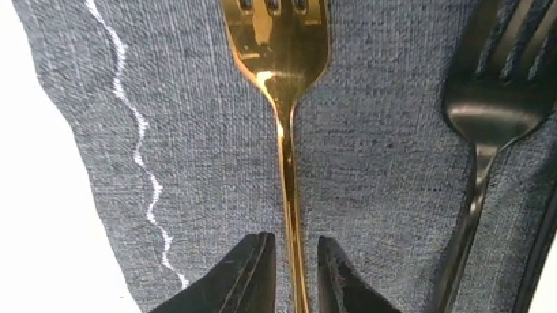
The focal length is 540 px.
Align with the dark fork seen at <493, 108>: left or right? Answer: My answer: right.
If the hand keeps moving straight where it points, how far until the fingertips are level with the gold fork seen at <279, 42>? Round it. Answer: About 2 cm along the axis.
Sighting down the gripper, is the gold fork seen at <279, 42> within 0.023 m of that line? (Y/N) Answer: N.
